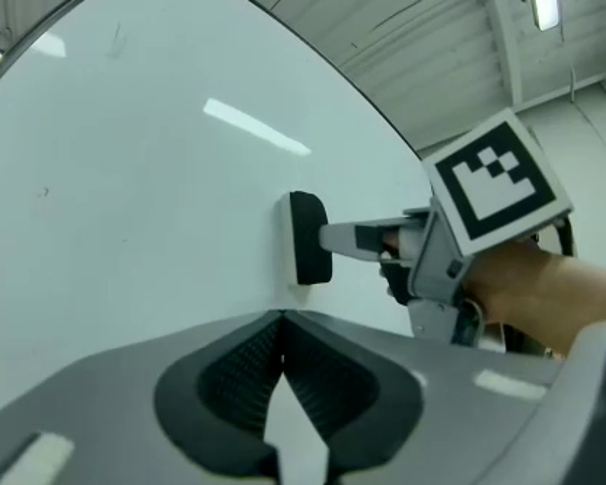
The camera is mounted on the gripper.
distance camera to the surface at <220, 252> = 7.8 inches
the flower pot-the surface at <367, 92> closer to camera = no flower pot in this image
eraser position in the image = <308, 238>
